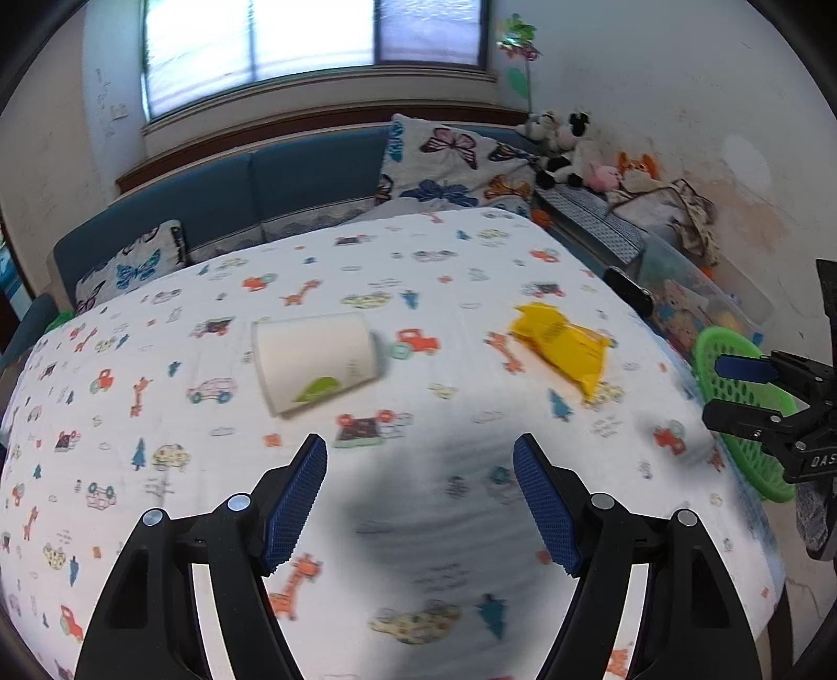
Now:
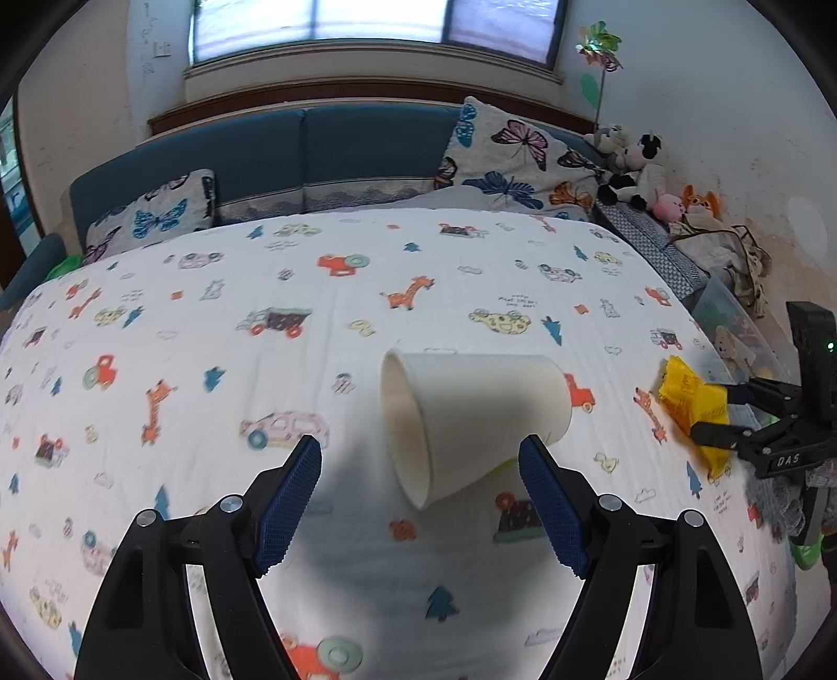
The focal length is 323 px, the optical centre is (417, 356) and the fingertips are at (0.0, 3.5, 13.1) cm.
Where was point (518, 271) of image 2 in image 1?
[392, 261]
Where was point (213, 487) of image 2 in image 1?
[171, 432]
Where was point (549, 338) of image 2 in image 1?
[403, 305]
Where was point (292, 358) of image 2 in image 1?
[219, 347]
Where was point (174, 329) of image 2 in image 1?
[150, 344]
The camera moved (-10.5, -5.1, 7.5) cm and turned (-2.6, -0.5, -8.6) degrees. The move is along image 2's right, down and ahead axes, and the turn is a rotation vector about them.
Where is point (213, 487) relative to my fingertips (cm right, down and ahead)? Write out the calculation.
Match in image 1: (171, 432)
Lens distortion: too large to triangulate
Depth by eye ≈ 14.3 cm
Right of the camera ≈ -11.4 cm
Down from the camera ≈ 7.3 cm
Offset = (right, down, depth) − fingertips = (-11.4, 7.3, 14.3) − (0.0, 3.5, 13.1) = (-11.4, 3.8, 1.2) cm
If I closed now, would that point be between the fingertips? no
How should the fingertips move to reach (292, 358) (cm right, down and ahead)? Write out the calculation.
Match in image 1: (219, 347)
Lens distortion: too large to triangulate
Depth by eye ≈ 20.3 cm
Right of the camera ≈ -8.3 cm
Down from the camera ≈ 0.1 cm
Offset = (right, down, depth) − fingertips = (-8.3, 0.1, 20.3) − (0.0, 3.5, 13.1) = (-8.3, -3.4, 7.2) cm
If I closed now, would that point be between the fingertips? no
